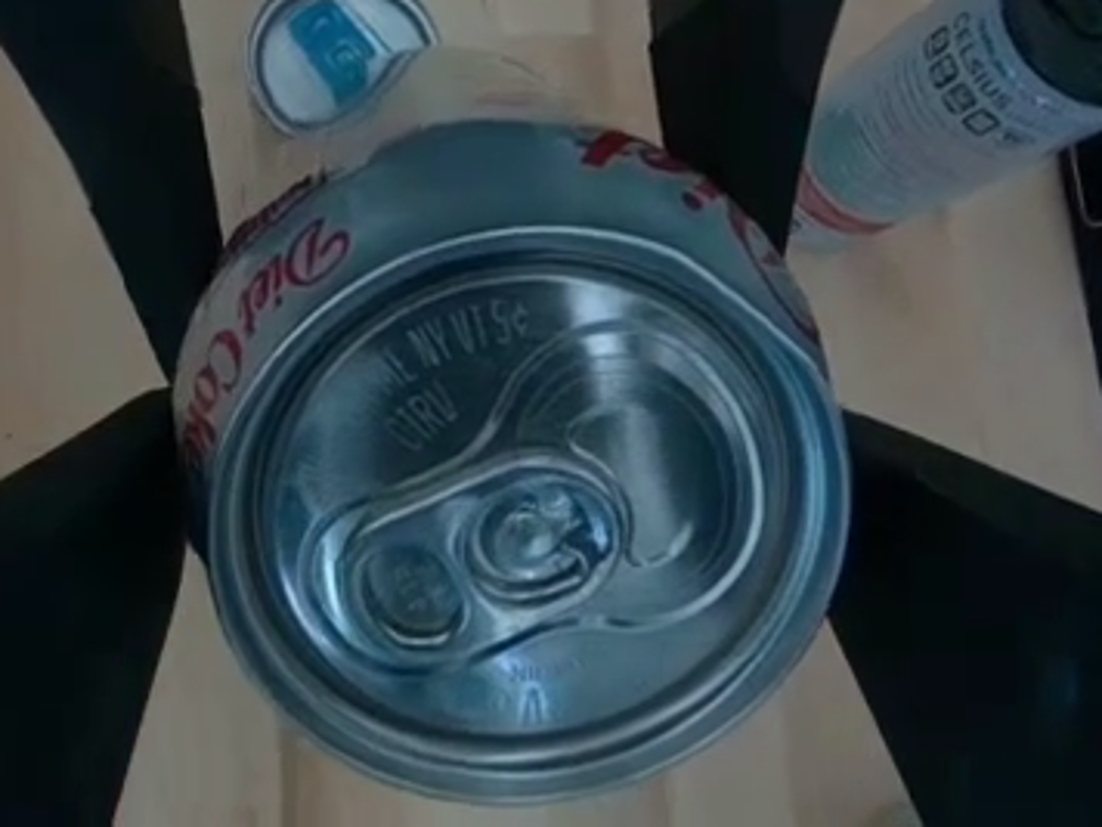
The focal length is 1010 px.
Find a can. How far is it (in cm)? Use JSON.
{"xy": [1050, 41], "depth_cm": 26.3}
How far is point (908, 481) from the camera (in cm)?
8.8
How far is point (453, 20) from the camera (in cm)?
41.3
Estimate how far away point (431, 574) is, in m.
0.086
